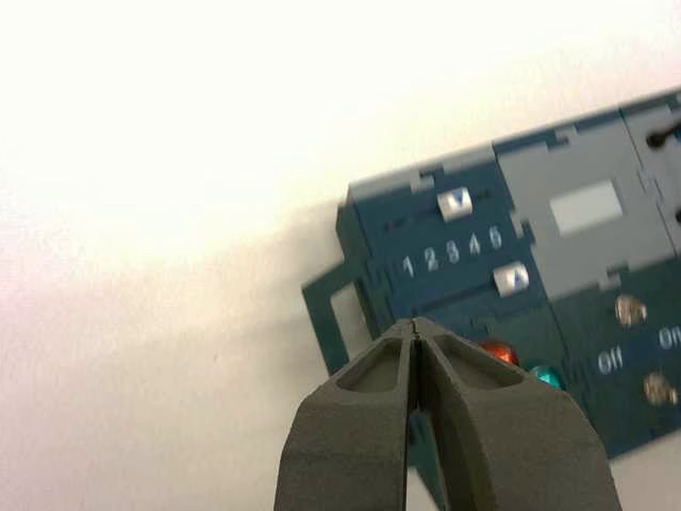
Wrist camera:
The boxier white slider knob @ (510, 278): less than 400 mm from camera? Answer yes or no.
yes
Give a pixel on the top slider, and its distance along the optical axis in millimetres.
(454, 202), 279 mm
In this picture, how far from the camera is the surface at (230, 418)?
352 mm, roughly.
